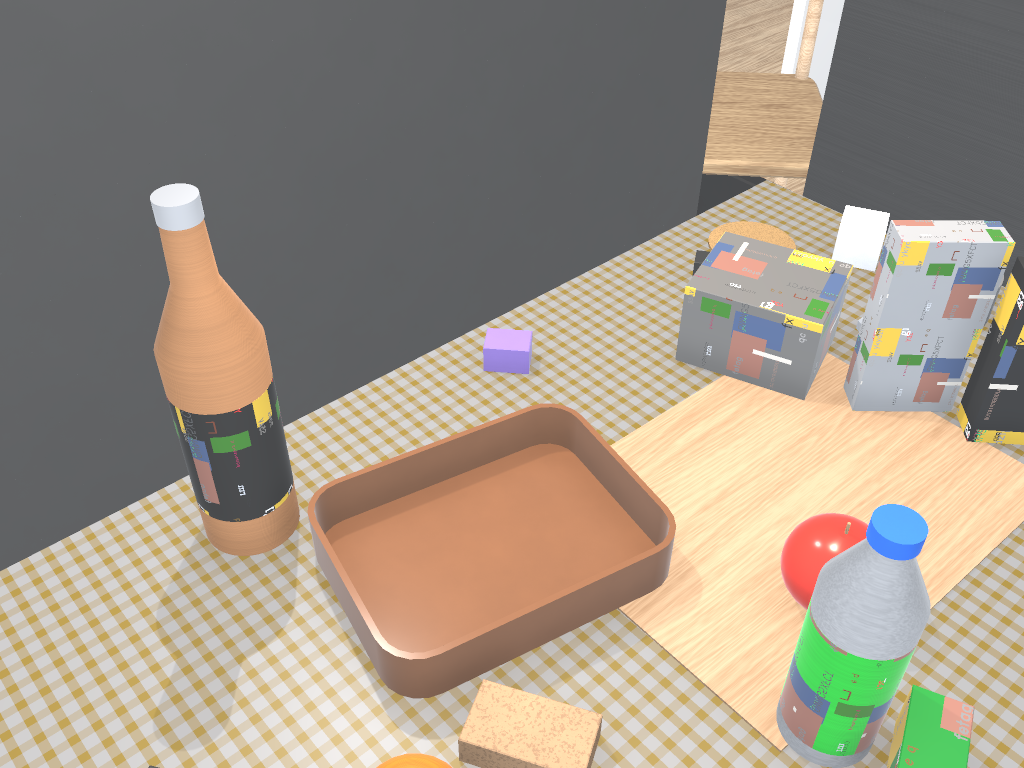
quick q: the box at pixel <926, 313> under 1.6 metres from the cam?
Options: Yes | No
Yes
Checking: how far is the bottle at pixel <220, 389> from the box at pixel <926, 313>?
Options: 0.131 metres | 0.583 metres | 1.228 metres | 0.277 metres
0.583 metres
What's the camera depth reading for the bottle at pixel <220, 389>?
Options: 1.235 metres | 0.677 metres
0.677 metres
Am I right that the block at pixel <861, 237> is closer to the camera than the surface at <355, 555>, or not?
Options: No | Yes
No
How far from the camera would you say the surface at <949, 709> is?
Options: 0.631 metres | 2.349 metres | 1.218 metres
0.631 metres
